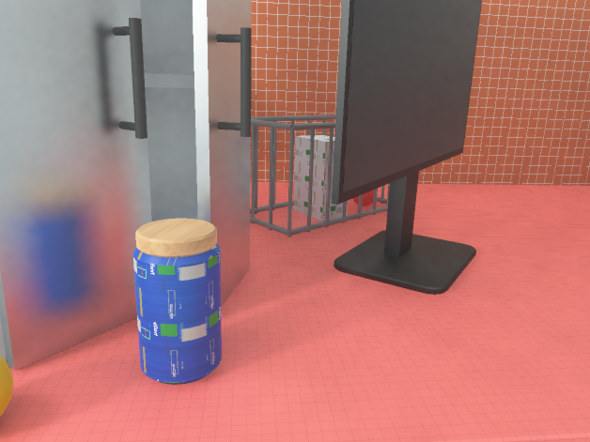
Q1. For my depth test, please say which of the spot at pixel (178, 284) and the monitor at (403, 114) is the farther object.
A1. the monitor at (403, 114)

Q2. Give me the difference in range between the spot at pixel (251, 229) and the jar at (178, 299), the first being farther. Answer in mm.
A2. 478 mm

Q3. Tell me: the spot at pixel (258, 12) or the spot at pixel (46, 205), which is nearer the camera?
A3. the spot at pixel (46, 205)

